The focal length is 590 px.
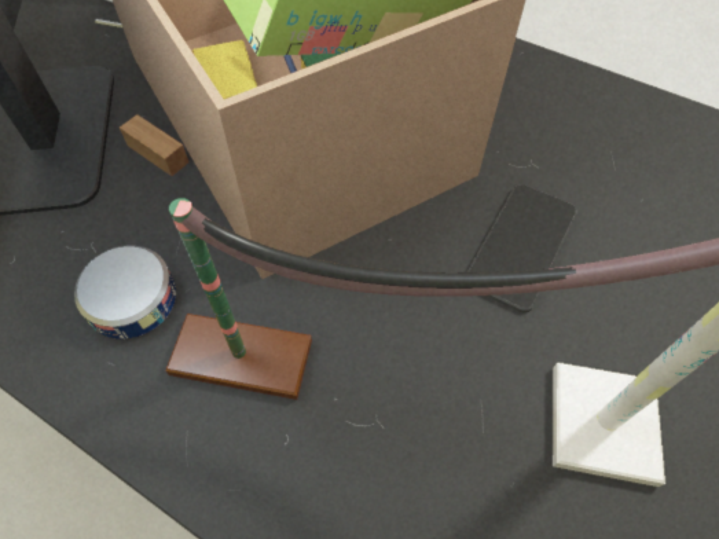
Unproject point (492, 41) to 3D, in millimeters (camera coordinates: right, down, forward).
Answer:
(109, -186, 479)

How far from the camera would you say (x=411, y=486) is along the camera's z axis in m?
0.472

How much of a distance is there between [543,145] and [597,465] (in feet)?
1.160

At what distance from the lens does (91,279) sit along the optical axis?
1.728 feet

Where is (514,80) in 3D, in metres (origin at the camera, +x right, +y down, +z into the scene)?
(0.190, -0.231, 0.720)

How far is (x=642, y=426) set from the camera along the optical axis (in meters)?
0.484

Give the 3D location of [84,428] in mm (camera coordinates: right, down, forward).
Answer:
(-233, 134, 492)

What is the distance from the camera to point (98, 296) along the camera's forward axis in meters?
0.518

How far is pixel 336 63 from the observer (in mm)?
406

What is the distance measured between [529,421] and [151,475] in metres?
0.315

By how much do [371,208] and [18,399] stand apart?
0.362 m

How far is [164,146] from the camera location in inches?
24.39

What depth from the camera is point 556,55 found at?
2.441 ft

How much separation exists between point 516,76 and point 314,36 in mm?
373

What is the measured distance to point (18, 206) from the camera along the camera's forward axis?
600 mm

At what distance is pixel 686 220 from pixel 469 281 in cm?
38.6

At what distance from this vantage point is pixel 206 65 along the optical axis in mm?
689
